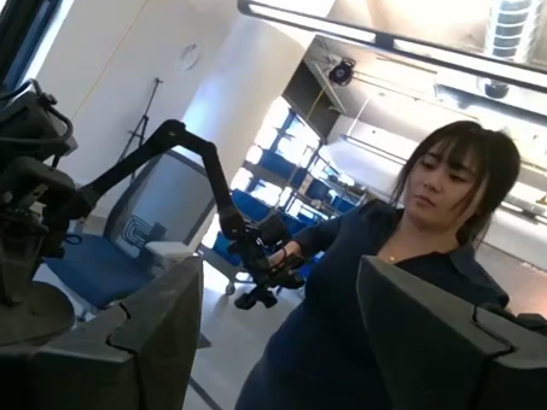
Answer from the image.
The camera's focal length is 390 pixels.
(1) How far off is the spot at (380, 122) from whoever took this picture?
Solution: 481.6cm
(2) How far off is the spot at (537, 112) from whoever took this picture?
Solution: 318.8cm
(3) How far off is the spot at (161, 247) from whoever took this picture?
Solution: 167.7cm
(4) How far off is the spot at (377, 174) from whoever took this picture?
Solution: 480.8cm
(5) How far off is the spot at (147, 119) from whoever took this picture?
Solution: 356.9cm
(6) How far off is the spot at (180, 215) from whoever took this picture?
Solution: 198.2cm
